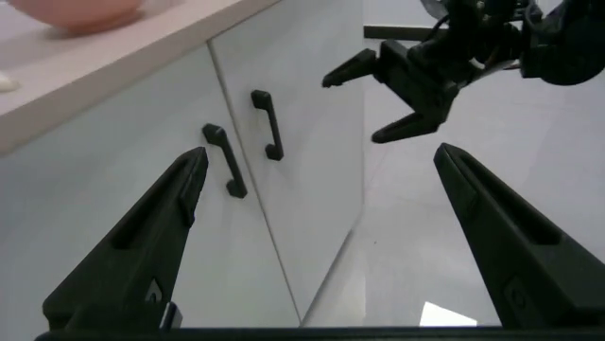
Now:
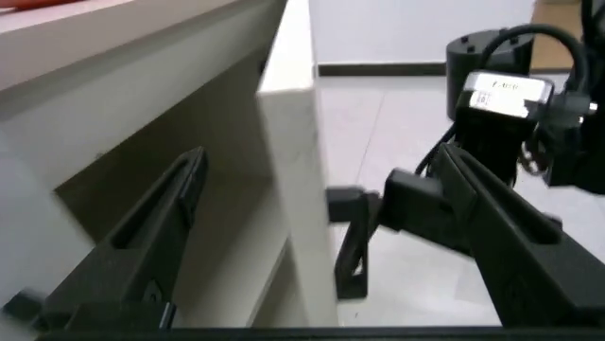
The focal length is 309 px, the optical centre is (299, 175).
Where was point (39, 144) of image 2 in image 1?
[235, 57]
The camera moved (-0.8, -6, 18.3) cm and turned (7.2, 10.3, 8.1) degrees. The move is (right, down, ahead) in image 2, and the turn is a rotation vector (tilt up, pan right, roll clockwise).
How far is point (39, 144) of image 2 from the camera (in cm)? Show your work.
Match in image 1: (235, 57)
Lens distortion: small
Corrected for the turn = (235, 57) rotated by (-7.2, -10.3, -8.1) degrees = (164, 108)
Shift in x = 164 − 39 = 125 px
Pixels from centre = 164 − 299 = -135 px
Depth = (focal length × move right − pixels from centre × move ahead) ÷ shift = (309 × (-0.8) − (-135) × 18.3) ÷ 125 = (-247.2 − (-2470.5)) ÷ 125 = 2223.3 ÷ 125 = 17.8 cm
